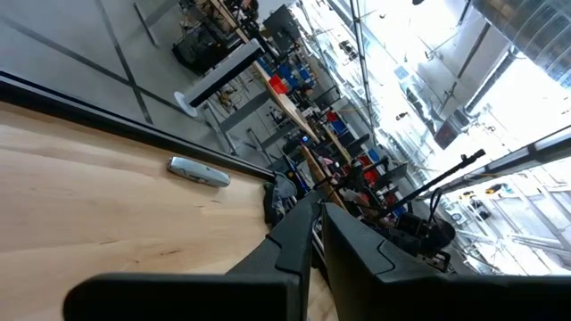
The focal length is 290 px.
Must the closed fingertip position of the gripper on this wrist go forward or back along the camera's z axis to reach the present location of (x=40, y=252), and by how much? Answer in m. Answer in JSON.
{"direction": "forward", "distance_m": 0.099}

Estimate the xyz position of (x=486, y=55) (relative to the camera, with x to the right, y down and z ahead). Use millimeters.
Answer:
(1947, -1047, 2797)

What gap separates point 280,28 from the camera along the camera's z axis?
2849 millimetres

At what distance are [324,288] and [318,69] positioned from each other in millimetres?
3975

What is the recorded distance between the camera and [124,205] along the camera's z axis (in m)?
0.306

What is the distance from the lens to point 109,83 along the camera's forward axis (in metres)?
1.696

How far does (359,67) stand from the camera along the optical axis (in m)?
4.097

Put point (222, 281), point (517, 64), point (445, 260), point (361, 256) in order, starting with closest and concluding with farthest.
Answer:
point (222, 281) < point (361, 256) < point (445, 260) < point (517, 64)

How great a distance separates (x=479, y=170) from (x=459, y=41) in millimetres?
1442

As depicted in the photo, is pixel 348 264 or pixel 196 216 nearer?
pixel 348 264

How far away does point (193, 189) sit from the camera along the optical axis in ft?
1.465

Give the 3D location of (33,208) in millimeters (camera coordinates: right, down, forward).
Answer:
(-199, 36, 223)

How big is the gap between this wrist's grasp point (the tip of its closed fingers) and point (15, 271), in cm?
21.4

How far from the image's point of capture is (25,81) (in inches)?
10.75

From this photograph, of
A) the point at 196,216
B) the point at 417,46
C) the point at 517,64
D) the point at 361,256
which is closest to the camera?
the point at 361,256

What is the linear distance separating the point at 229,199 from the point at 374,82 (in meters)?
3.993

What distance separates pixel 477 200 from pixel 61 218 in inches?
176.92

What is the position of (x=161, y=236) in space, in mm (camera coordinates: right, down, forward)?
(-143, 84, 327)

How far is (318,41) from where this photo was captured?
4.134 metres

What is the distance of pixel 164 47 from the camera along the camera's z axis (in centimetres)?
285.4

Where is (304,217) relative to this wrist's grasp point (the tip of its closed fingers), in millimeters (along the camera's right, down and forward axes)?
(-5, -3, -22)

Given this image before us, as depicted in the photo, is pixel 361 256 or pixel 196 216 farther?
pixel 196 216

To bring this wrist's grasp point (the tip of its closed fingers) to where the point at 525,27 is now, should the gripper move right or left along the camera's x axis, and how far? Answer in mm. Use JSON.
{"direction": "right", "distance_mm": 1438}

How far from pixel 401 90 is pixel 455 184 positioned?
1.425m

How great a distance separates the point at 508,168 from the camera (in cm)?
292.9

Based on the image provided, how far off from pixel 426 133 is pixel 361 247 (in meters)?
4.387
